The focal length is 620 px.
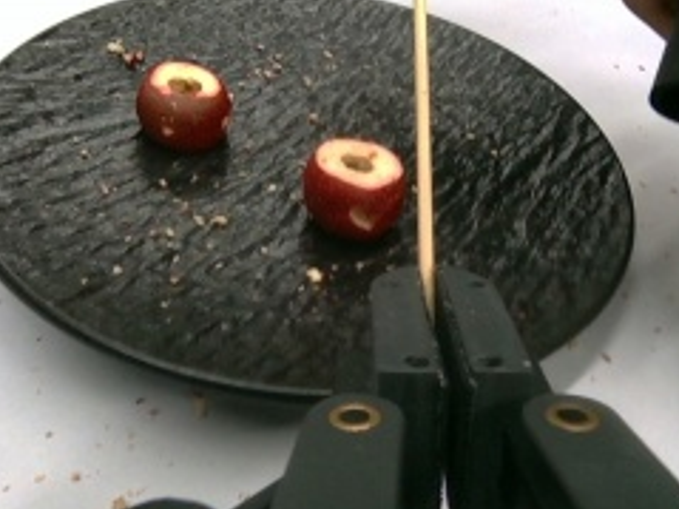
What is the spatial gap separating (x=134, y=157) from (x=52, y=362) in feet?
0.234

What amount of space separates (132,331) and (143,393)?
2.2 cm

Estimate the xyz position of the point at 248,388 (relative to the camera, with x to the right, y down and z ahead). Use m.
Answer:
(-0.019, 0.028, 0.131)

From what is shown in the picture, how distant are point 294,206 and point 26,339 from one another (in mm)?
83

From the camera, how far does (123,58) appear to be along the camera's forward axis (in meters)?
0.229

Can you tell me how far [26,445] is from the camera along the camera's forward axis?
13.9 centimetres

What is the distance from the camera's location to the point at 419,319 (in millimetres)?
89

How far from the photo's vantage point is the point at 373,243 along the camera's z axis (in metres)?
0.187

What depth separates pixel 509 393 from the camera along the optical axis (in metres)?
0.074

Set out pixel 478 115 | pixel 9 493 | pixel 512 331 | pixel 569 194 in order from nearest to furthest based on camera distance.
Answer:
pixel 512 331 → pixel 9 493 → pixel 569 194 → pixel 478 115

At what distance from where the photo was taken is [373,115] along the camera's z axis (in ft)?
0.782

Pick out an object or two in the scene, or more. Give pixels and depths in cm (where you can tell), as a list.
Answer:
- plate (72, 271): 15.2 cm
- skewer (419, 115)

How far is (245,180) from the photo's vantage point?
20.1cm

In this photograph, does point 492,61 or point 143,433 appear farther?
point 492,61

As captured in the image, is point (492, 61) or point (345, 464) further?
point (492, 61)

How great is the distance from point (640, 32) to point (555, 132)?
0.587ft

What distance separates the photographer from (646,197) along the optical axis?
239 millimetres

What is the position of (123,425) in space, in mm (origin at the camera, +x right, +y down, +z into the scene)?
(-51, 40, 146)
